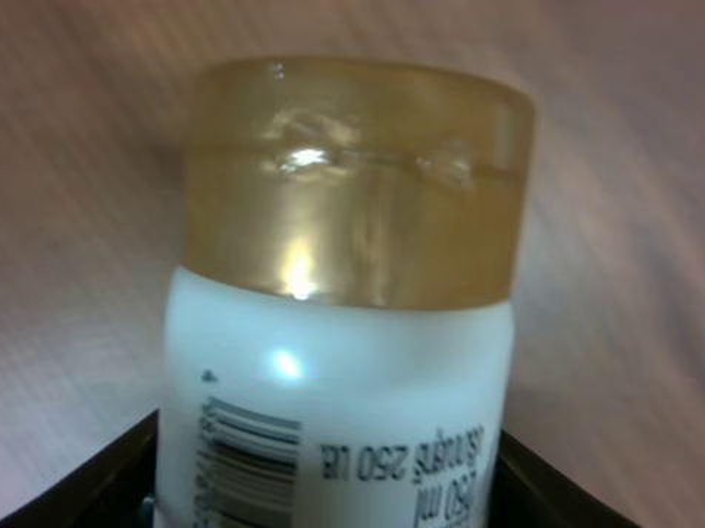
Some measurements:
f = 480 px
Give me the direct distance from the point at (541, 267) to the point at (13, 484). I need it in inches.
about 4.8 in
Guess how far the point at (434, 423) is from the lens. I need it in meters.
about 0.067 m
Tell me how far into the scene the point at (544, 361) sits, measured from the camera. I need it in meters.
about 0.103 m
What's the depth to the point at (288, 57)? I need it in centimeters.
about 8.7 cm
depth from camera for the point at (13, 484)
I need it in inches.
about 3.9 in
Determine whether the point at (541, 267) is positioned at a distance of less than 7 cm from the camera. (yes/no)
no
